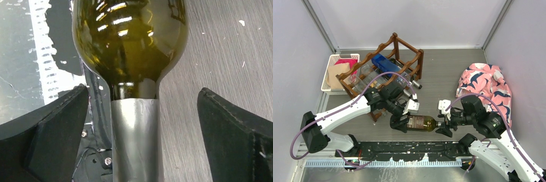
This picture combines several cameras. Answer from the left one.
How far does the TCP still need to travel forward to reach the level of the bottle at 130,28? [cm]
about 0.6 cm

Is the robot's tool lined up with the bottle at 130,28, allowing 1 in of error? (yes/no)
no

